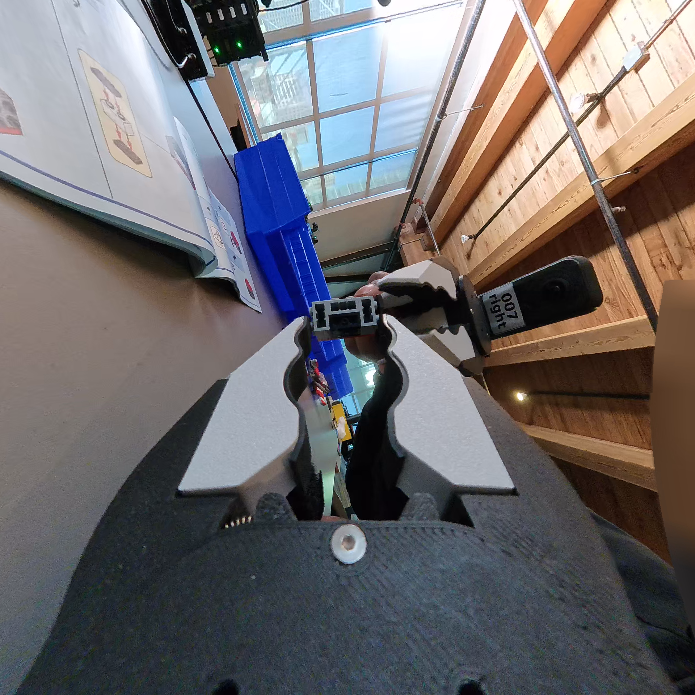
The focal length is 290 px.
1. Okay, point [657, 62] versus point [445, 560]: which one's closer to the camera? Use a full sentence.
When point [657, 62] and point [445, 560] are compared by distance to the camera, the closer is point [445, 560].
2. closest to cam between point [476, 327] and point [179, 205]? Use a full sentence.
When point [476, 327] and point [179, 205] are compared by distance to the camera, the closer is point [179, 205].
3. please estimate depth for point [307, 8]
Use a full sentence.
The distance from the camera to point [307, 8] is 87 inches.
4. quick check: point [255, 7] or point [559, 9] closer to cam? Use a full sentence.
In the depth comparison of point [255, 7] and point [559, 9], the closer one is point [255, 7].
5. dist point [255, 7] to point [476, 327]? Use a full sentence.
The direct distance between point [255, 7] and point [476, 327] works out to 64 inches.
